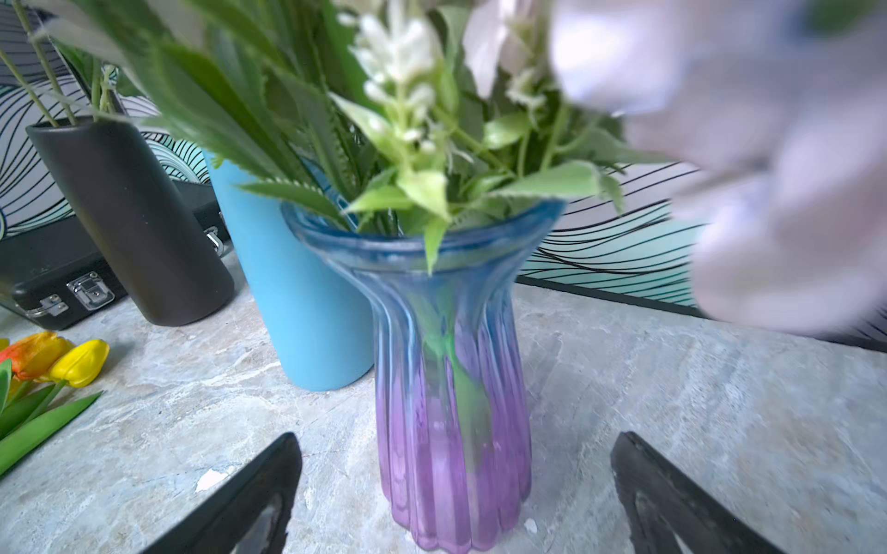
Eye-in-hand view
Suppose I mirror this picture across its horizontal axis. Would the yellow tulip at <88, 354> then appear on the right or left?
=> left
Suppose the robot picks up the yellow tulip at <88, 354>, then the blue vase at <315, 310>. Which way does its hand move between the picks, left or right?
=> right
